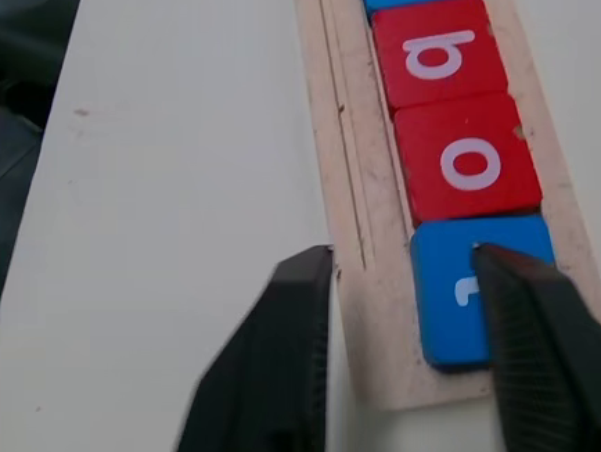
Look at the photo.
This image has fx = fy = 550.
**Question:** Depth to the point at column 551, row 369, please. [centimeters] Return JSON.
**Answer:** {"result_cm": 6.5}

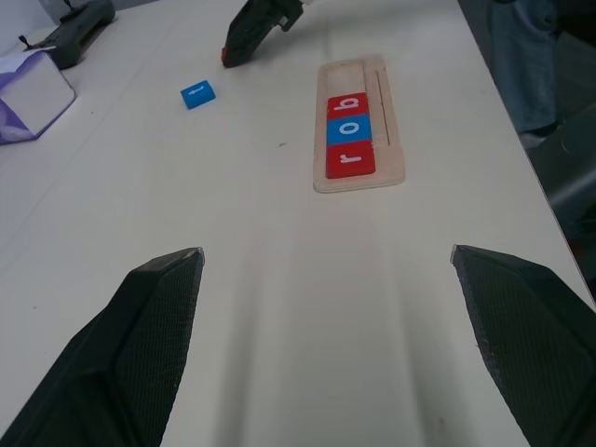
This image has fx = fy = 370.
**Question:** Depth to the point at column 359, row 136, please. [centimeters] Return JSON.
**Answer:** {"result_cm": 29.0}

